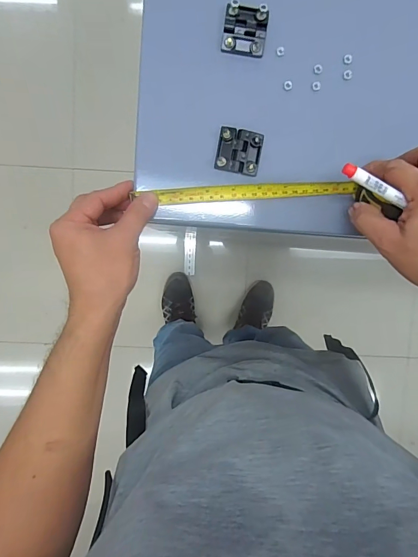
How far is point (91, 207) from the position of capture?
33.2cm

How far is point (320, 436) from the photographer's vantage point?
266mm

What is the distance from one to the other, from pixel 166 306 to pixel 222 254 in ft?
0.844

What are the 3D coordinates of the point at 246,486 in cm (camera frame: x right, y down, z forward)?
(2.5, 13.8, 24.7)

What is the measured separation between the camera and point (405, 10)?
1918mm

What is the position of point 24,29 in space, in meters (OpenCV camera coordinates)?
(-0.709, -0.958, 1.432)

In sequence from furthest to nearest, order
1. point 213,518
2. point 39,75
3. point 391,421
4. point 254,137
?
point 39,75 → point 391,421 → point 254,137 → point 213,518

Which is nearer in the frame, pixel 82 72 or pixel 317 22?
pixel 82 72

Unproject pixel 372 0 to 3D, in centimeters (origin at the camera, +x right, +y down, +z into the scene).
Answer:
(84.6, -143.9, 193.3)

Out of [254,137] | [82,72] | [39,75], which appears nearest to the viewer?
[254,137]

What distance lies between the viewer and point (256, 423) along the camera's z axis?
0.288 meters

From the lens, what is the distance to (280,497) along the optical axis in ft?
0.780

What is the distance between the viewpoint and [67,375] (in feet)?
0.987

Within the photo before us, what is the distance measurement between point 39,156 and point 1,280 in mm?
580

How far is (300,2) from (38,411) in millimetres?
2403

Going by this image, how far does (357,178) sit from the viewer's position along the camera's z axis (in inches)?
11.69

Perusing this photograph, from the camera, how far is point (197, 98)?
1967mm

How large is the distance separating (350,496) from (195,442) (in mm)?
115

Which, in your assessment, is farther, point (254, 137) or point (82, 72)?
point (82, 72)

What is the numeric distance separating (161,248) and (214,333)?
34.8cm

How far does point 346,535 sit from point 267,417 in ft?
0.312

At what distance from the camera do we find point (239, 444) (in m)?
0.275

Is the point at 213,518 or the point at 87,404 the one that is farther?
the point at 87,404
